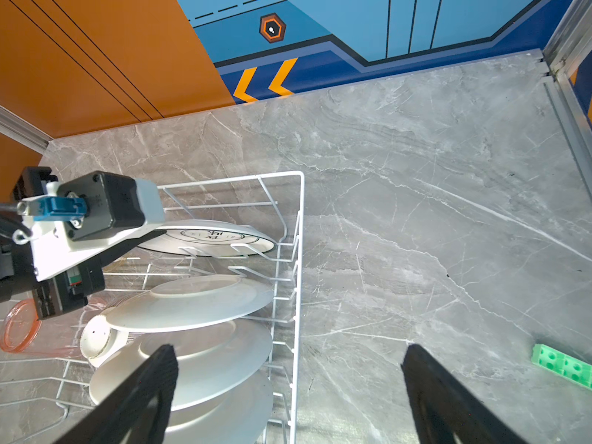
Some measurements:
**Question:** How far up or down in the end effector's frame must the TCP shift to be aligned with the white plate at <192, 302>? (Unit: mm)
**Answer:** down 92

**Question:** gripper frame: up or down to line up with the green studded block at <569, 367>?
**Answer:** down

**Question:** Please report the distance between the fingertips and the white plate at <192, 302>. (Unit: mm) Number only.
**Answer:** 178

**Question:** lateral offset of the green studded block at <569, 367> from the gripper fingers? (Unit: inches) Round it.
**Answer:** right 11

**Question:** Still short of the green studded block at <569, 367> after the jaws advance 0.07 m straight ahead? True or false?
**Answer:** True.

